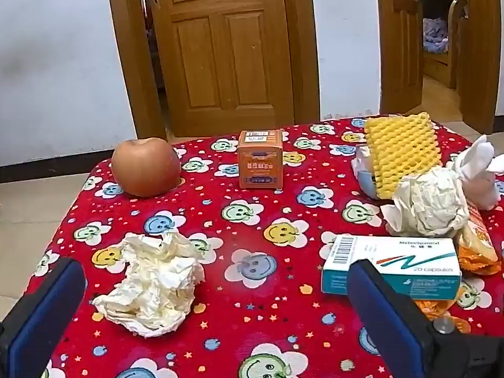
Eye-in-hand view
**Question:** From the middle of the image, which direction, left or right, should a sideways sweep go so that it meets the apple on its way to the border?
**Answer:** left

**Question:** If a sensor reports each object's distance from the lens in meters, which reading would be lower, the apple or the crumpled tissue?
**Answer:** the crumpled tissue

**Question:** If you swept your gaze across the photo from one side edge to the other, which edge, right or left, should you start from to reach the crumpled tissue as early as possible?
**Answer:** left

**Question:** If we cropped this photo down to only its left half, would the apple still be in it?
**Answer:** yes

